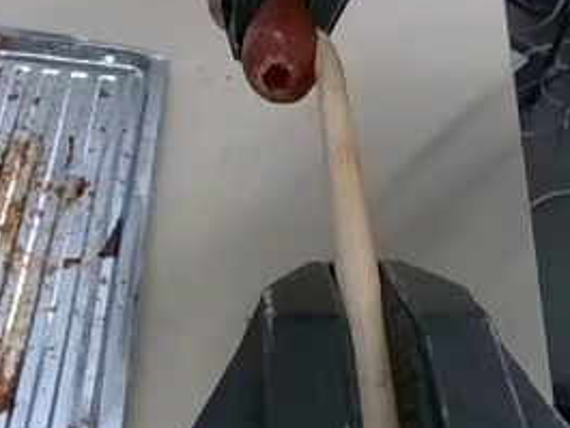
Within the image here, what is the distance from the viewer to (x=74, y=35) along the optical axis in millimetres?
399

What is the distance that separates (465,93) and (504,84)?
2.5 cm

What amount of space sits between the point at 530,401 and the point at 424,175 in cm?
30.5

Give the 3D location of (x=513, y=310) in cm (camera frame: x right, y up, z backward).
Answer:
(8.8, -3.8, -32.4)

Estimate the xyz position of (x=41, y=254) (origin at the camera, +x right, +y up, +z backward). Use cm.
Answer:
(-8.7, -1.5, -30.4)

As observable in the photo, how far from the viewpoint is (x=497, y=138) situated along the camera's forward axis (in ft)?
1.294

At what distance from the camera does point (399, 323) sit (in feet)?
0.265

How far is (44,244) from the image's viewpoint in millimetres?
307

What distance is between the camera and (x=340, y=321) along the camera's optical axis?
77 mm

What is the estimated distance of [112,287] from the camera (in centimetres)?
29.7

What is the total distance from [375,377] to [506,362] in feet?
0.042

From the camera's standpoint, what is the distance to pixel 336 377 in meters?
0.070

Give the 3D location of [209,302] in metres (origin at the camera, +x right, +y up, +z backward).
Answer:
(-0.027, -0.032, -0.303)

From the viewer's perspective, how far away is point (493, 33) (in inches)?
17.95

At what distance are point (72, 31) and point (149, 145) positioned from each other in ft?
0.302

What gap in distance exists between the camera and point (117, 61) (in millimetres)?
385

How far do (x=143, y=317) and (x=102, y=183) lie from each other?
0.065m
